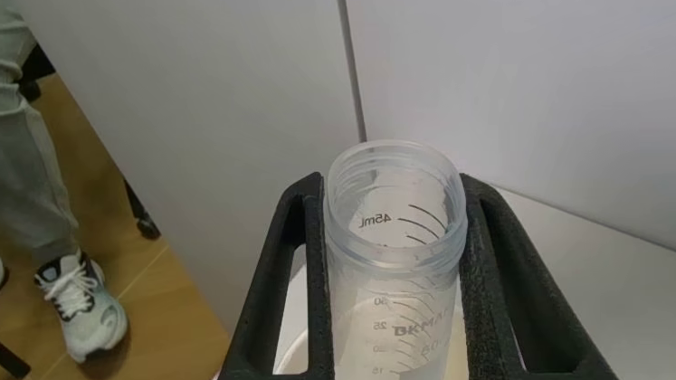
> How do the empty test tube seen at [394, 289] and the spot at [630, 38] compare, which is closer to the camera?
the empty test tube seen at [394, 289]
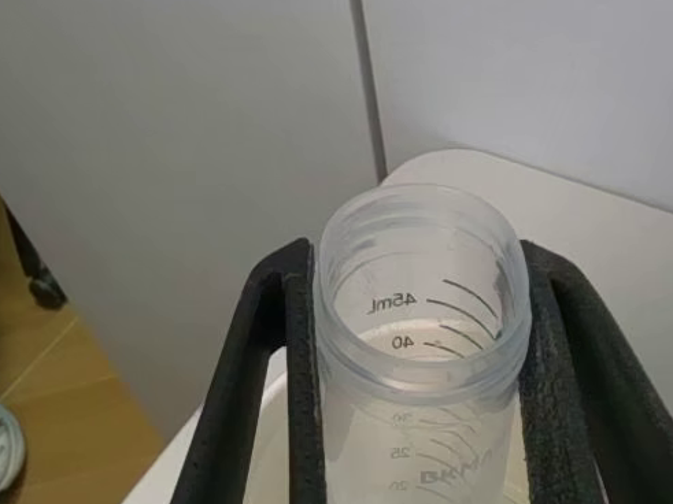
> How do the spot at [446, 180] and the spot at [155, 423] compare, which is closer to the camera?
the spot at [446, 180]
